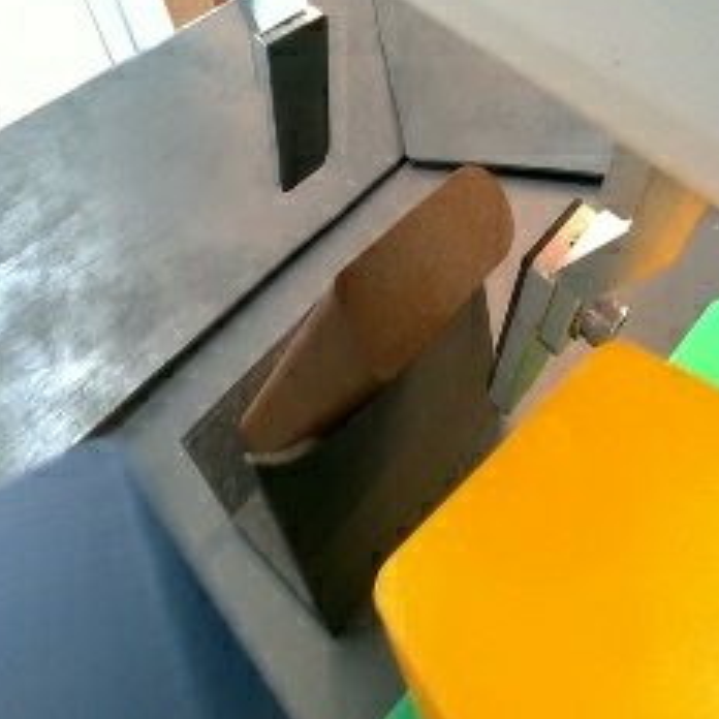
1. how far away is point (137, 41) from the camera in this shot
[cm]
~48.6 cm
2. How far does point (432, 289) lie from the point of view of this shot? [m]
~0.128 m
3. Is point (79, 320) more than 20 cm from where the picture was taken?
Yes
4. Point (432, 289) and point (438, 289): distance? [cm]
~0.2 cm
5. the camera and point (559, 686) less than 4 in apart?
Yes
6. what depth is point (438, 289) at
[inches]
~5.0 in
